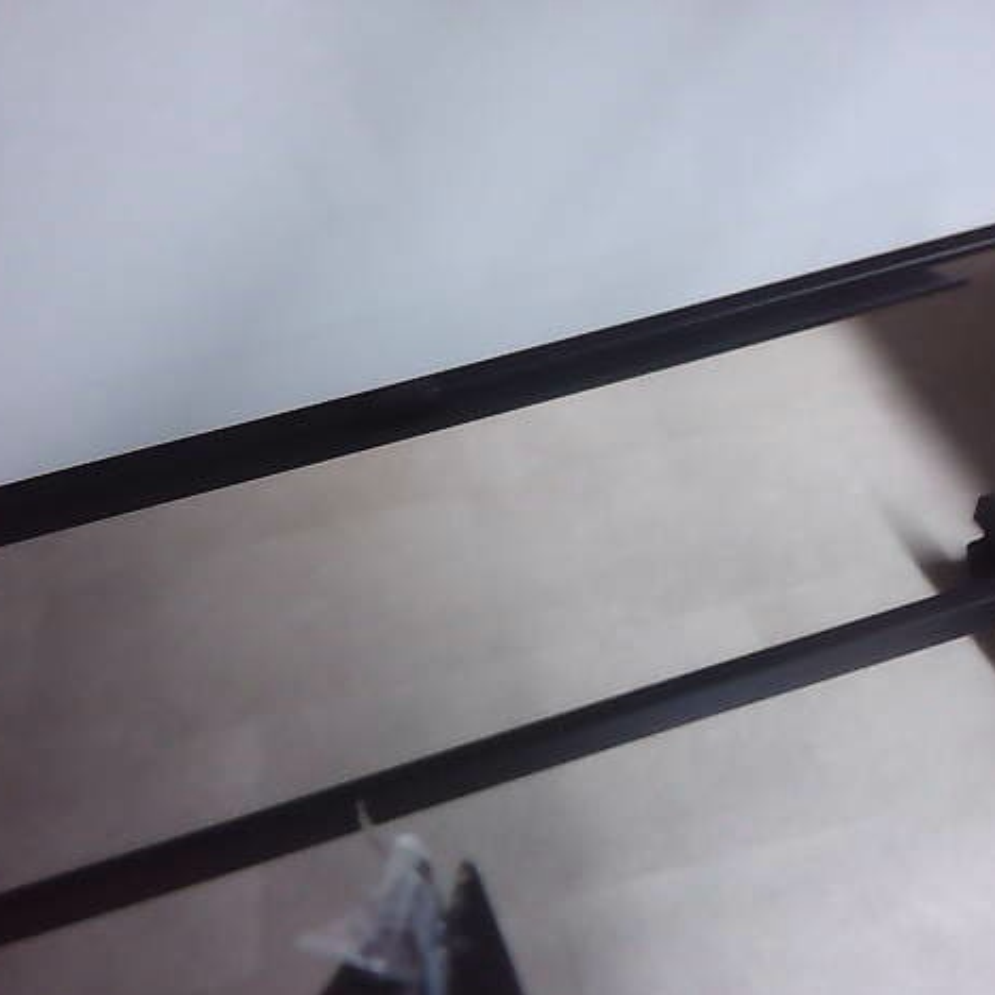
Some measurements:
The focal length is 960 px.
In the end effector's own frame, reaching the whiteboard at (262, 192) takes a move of 11 cm left, 0 cm up and 35 cm forward.
